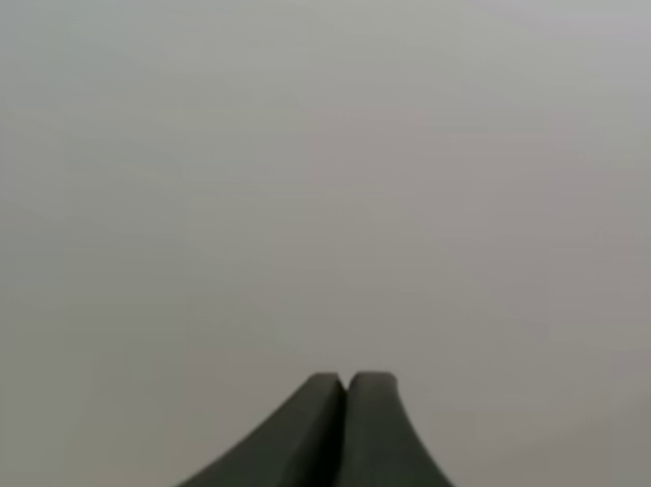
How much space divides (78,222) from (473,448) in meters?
0.29

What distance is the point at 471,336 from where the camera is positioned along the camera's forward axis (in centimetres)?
44.7

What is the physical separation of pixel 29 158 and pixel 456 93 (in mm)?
285

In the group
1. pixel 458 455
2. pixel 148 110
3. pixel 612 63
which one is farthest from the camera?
pixel 148 110

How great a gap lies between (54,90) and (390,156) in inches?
9.02

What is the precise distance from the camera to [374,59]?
1.470 ft

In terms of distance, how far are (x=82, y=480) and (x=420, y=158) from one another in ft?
1.02

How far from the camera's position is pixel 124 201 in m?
0.50

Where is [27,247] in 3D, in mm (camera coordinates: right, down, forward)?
(-194, 2, 517)

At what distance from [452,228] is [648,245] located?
11.7 centimetres

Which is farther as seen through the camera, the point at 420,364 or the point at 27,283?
the point at 27,283

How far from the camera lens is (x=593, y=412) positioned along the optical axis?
0.43 meters

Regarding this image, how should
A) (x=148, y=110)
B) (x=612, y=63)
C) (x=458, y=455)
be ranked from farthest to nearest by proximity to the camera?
(x=148, y=110) → (x=458, y=455) → (x=612, y=63)

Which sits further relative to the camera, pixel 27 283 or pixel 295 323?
pixel 27 283

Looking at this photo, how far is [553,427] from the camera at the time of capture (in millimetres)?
440

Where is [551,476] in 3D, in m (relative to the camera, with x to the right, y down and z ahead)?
(0.138, 0.144, 0.443)

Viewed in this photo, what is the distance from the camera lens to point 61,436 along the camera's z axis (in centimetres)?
52.4

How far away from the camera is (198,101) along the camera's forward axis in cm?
47.8

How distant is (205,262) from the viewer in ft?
1.59

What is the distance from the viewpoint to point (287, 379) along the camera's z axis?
1.572ft

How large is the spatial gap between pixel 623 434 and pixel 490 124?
0.673 feet

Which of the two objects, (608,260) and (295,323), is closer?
(608,260)

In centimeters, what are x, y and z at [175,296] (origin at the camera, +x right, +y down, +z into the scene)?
(-9.4, 3.4, 49.3)
